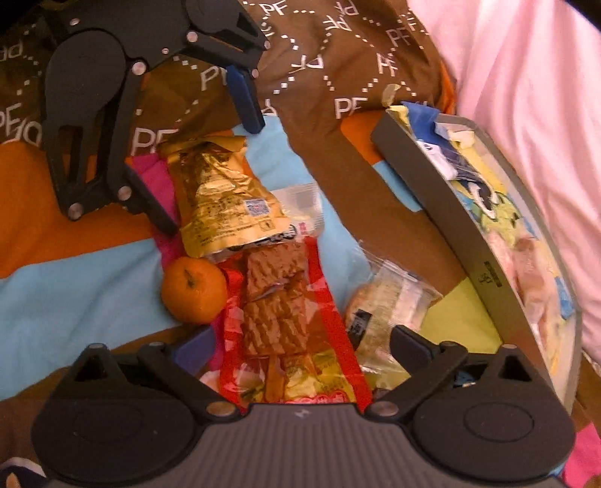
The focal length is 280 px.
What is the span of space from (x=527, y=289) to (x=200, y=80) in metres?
0.308

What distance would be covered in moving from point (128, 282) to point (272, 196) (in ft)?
0.324

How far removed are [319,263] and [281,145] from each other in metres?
0.107

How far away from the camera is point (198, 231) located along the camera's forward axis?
143 millimetres

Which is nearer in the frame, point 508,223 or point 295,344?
point 295,344

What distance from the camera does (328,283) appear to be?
0.173 meters

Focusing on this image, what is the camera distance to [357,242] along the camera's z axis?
18.6cm

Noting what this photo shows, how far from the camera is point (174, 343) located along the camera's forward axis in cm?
9.9

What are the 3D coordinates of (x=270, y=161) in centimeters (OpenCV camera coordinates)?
(-2.4, -7.3, 19.5)

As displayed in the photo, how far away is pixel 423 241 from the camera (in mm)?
205

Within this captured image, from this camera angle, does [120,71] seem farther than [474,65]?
No

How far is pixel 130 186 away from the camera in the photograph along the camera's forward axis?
0.115 m

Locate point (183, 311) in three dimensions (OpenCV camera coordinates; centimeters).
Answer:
(-6.0, 2.5, 12.8)

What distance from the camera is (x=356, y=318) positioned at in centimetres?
15.5

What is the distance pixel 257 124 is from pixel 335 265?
118 millimetres

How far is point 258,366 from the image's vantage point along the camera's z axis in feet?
0.463

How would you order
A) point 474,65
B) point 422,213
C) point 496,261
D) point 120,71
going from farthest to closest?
point 474,65, point 422,213, point 496,261, point 120,71
